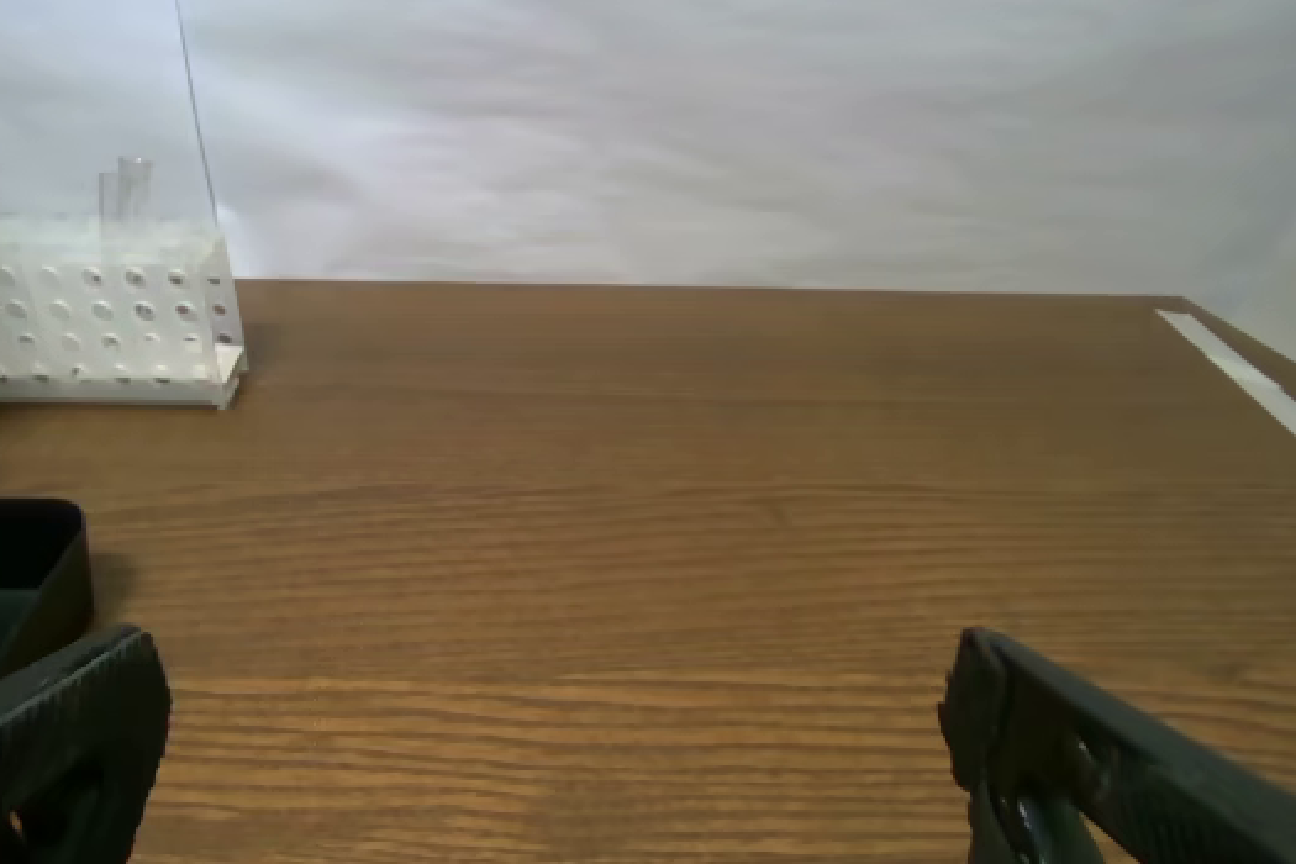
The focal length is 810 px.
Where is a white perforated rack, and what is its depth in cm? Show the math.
Location: (25, 309)
Opposite edges: (47, 399), (48, 222)
Size in pixels = √((48 − 47)² + (399 − 222)²) = 177 px
Actual size ≈ 9.8 cm
Depth = focal length × actual size ÷ size in pixels = 810 × 9.8 ÷ 177 = 44.8 cm
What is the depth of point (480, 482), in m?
0.415
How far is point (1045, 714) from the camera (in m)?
0.079
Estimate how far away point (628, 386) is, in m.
0.504
